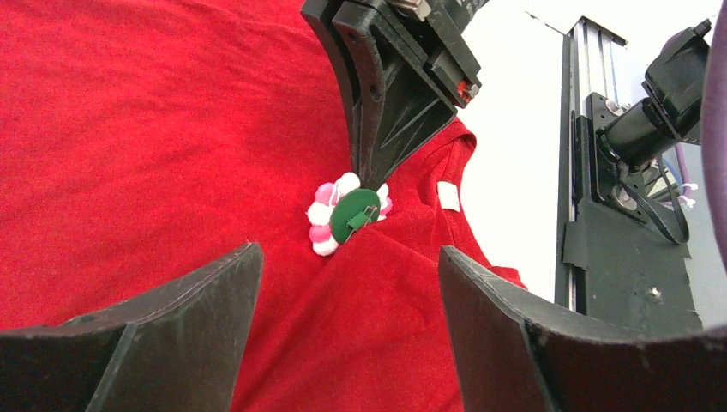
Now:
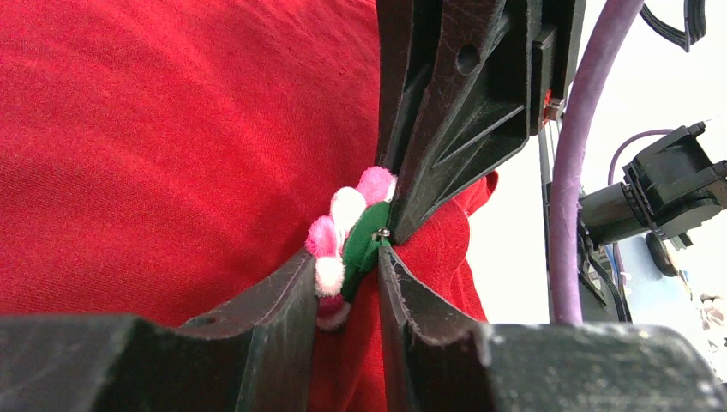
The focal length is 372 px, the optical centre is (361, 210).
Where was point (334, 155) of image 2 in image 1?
[320, 163]
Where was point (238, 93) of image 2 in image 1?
[249, 147]
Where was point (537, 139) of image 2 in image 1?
[555, 70]
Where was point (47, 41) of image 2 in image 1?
[151, 159]
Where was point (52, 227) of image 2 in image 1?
[173, 246]
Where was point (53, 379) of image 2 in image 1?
on the gripper
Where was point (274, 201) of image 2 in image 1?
[281, 205]
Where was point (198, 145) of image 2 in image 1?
[231, 186]
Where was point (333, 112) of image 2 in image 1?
[318, 133]
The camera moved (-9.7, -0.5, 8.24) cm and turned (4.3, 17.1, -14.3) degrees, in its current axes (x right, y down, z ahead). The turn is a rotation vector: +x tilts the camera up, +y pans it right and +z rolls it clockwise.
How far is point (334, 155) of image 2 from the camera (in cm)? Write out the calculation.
In image 1: (320, 163)
Lens distortion: small
Corrected for the turn = (320, 163) rotated by (-4.3, -17.1, 14.3) degrees = (213, 165)
Parallax in x = 213 - 334 = -121 px
Pixels from centre = 213 - 361 = -148 px
Depth = (focal length * move right - pixels from centre * move ahead) / parallax = (372 * (-9.7) - (-148) * 8.24) / (-121) = (-3608.4 - (-1219.52)) / (-121) = -2388.88 / (-121) = 19.7 cm
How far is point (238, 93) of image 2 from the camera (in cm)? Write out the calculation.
In image 1: (249, 147)
Lens distortion: small
Corrected for the turn = (249, 147) rotated by (-4.3, -17.1, 14.3) degrees = (135, 125)
Parallax in x = 135 - 238 = -103 px
Pixels from centre = 135 - 361 = -226 px
Depth = (focal length * move right - pixels from centre * move ahead) / parallax = (372 * (-9.7) - (-226) * 8.24) / (-103) = (-3608.4 - (-1862.24)) / (-103) = -1746.16 / (-103) = 17.0 cm
